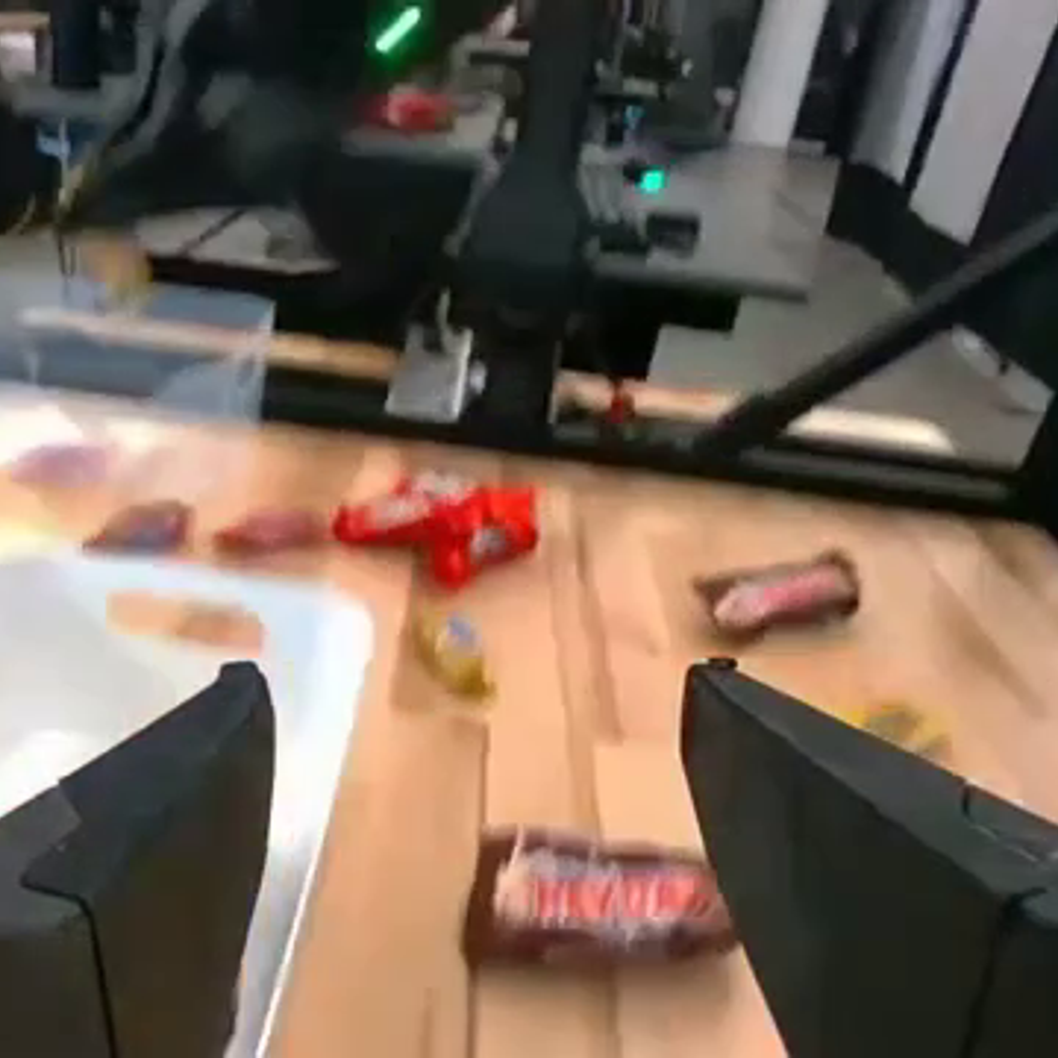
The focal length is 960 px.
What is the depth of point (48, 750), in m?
0.35
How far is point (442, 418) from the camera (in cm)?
63.6
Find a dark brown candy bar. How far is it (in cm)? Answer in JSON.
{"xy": [574, 900], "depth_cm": 29.3}
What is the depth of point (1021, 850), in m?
0.06
